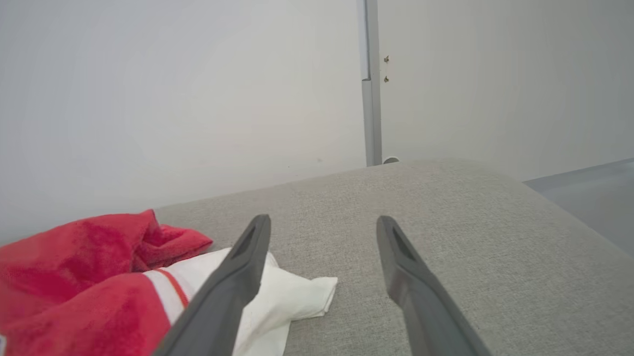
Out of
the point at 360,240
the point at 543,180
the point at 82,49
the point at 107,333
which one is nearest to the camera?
the point at 107,333

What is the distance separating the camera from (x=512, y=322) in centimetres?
16.3

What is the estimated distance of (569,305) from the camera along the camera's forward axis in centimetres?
16.7

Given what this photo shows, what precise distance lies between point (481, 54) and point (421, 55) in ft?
0.437

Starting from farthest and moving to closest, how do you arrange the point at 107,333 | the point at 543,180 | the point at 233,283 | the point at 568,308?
the point at 543,180, the point at 568,308, the point at 107,333, the point at 233,283

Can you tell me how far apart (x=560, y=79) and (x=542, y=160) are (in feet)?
0.683

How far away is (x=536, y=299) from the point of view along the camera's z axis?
175 millimetres

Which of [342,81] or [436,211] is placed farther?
[342,81]

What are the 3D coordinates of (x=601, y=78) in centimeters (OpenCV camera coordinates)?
(68.8, -24.4, 62.5)

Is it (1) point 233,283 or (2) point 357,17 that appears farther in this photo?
(2) point 357,17

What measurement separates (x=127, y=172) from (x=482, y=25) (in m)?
0.731

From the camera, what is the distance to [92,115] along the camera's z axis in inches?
17.94

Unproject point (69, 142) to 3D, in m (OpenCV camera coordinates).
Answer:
(-0.429, -0.061, 0.466)

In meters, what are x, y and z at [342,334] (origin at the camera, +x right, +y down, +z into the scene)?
(0.017, 0.105, 0.173)

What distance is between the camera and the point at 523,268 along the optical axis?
0.199 meters

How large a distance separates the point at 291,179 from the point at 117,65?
1.137 feet

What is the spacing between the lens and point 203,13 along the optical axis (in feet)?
1.408

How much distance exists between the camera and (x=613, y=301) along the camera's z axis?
0.165 metres

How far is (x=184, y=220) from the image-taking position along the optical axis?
34.5 cm

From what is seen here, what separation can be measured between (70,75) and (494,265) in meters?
0.615

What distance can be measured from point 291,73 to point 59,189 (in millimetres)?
481

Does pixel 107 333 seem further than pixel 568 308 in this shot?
No

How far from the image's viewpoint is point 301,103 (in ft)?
1.695
